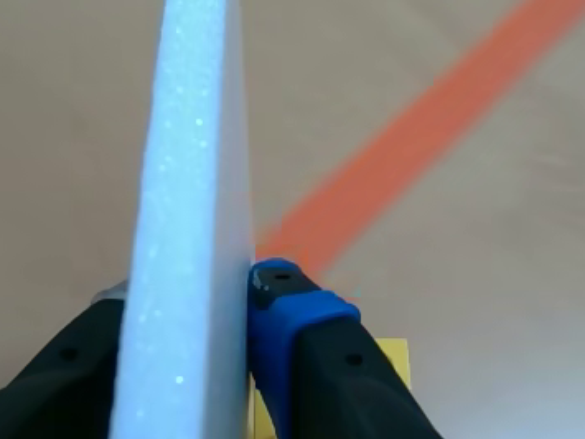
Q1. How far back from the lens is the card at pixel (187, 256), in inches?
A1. 2.7 in.

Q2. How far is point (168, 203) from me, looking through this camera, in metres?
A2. 0.071 m.

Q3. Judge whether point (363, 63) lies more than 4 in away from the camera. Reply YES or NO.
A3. YES.

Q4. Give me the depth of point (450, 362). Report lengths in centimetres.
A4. 18.0 cm.

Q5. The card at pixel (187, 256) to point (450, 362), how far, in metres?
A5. 0.130 m.

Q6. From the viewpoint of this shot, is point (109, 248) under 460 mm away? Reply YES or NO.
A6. YES.

